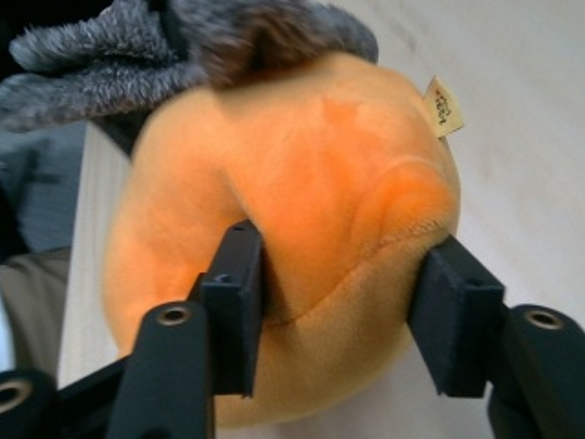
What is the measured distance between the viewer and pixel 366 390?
0.161 meters

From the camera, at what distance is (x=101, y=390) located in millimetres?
63

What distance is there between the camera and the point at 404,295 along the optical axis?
88 mm

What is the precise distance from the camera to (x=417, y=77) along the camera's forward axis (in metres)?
0.297

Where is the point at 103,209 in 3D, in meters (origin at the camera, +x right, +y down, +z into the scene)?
(-0.111, -0.006, 0.234)

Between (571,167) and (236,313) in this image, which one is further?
(571,167)

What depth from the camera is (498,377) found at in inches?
2.74

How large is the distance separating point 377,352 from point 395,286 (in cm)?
1.7

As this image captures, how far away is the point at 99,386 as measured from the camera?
0.063m

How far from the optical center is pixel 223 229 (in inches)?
3.77

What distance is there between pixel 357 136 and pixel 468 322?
1.75 inches

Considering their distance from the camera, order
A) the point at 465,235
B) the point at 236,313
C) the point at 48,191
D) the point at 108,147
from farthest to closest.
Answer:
the point at 48,191
the point at 108,147
the point at 465,235
the point at 236,313

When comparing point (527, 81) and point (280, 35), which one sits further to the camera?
point (527, 81)

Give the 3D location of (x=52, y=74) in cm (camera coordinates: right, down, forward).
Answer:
(-8.5, -5.1, 14.0)

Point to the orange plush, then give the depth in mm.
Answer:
(309, 192), 87 mm

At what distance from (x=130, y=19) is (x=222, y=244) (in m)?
0.092

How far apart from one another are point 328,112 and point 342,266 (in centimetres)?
3.5

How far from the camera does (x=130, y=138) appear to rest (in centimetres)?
16.1
